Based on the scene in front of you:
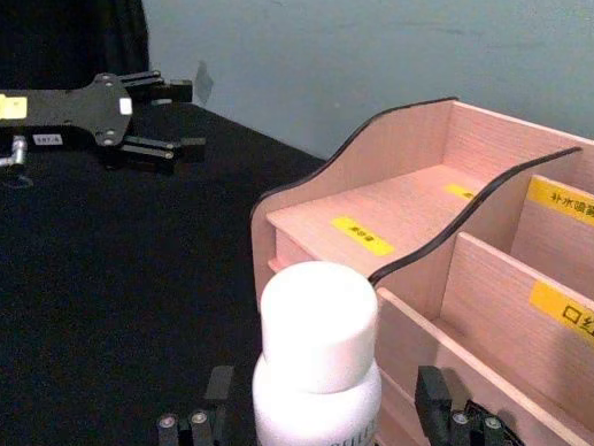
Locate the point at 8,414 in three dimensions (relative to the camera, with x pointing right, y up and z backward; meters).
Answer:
(-0.170, -0.113, -0.265)

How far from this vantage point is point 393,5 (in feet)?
1.505

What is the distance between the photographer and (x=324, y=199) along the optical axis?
326 mm

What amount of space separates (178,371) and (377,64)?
14.87 inches

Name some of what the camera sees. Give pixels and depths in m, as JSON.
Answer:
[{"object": "bottle", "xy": [317, 379], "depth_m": 0.129}]

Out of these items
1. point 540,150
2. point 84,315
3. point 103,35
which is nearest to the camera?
point 540,150

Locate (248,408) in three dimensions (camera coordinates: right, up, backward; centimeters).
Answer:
(-2.9, -11.2, -26.9)

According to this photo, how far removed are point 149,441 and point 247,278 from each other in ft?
0.522

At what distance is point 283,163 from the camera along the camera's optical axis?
60.6 cm

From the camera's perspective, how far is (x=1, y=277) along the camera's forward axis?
38.2cm

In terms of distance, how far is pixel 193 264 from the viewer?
1.312ft

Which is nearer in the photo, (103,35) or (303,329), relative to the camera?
(303,329)

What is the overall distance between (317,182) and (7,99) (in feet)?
0.758

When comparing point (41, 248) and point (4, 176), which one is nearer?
point (4, 176)

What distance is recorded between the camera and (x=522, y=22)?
368 mm

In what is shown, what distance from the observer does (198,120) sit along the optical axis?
30.30 inches

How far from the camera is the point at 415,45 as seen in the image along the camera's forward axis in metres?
0.453

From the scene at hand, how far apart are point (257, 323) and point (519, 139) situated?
0.756 ft
